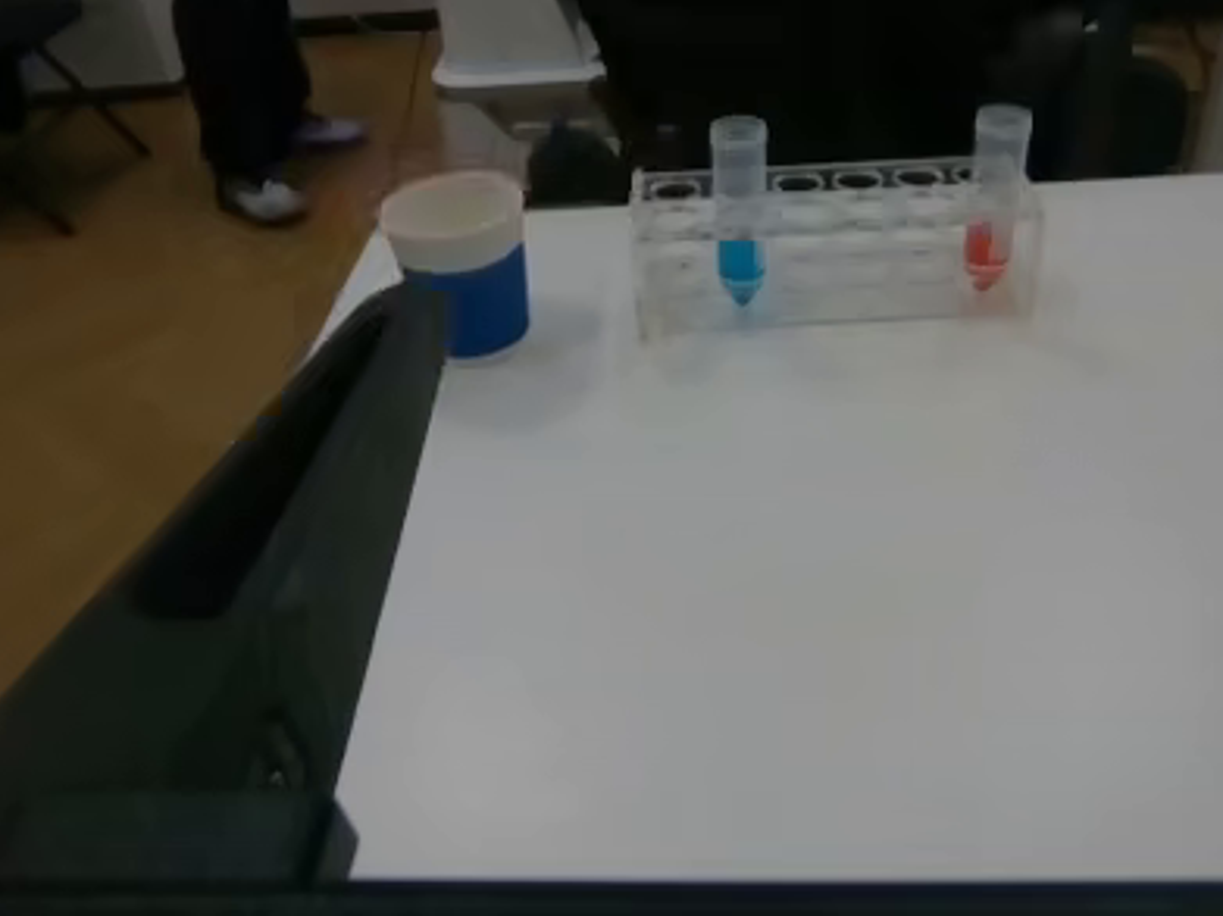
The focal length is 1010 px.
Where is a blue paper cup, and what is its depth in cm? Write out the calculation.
Position in the image: (451, 217)
Endpoints: (435, 175), (519, 343)
Apparent span = √((519 − 435)² + (343 − 175)²) = 188 px
Real span ≈ 10.6 cm
Depth = focal length × real span / apparent span = 1010 × 10.6 / 188 = 56.9 cm
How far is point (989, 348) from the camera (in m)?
0.583
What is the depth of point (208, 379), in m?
1.774
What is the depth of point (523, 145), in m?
2.209
